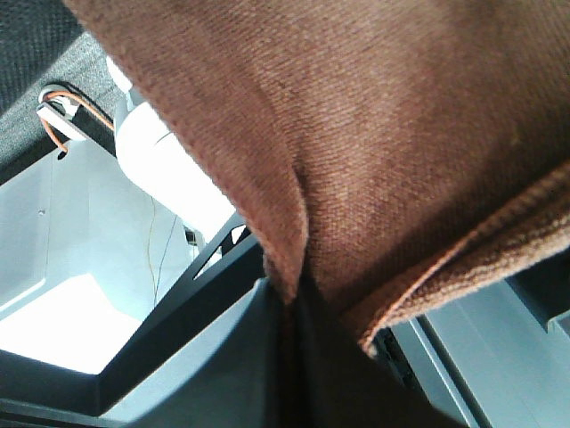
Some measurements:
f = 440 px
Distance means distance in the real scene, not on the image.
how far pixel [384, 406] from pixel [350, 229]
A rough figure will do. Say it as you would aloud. Eight centimetres
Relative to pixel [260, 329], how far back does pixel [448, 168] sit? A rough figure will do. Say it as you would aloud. Five centimetres
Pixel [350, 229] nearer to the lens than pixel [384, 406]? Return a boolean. False
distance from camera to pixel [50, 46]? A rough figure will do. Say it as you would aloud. Sixteen centimetres
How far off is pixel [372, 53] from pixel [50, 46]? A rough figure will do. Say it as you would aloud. Twelve centimetres
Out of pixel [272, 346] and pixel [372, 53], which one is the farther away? Pixel [372, 53]
